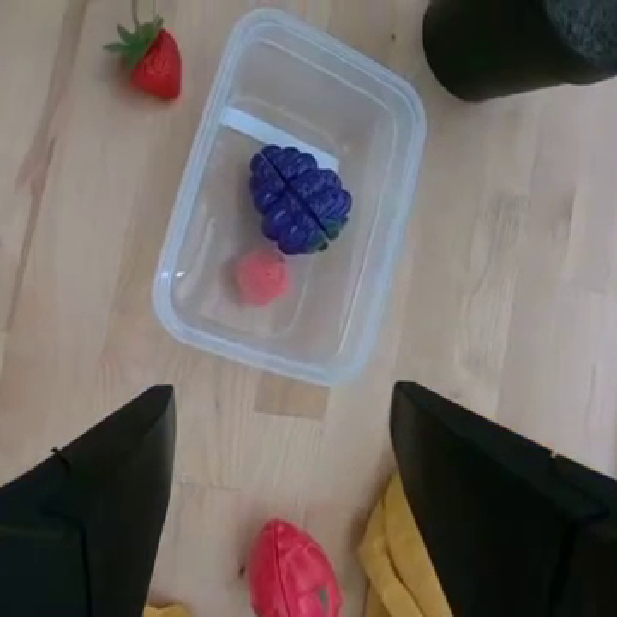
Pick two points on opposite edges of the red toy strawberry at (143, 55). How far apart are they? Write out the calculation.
Physical size ≈ 2.7 cm
Edge pixels: (128, 67), (171, 36)
Size in the image = √((171 - 128)² + (67 - 36)²) = 53 px
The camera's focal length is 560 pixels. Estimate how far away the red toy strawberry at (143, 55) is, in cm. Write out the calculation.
Distance from the camera = focal length × physical size / size in the image = 560 × 2.7 / 53 = 28.5 cm
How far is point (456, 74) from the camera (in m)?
0.361
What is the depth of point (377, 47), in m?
0.358
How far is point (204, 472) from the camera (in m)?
0.313
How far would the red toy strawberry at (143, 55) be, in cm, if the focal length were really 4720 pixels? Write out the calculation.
Distance from the camera = focal length × physical size / size in the image = 4720 × 2.7 / 53 = 240.5 cm
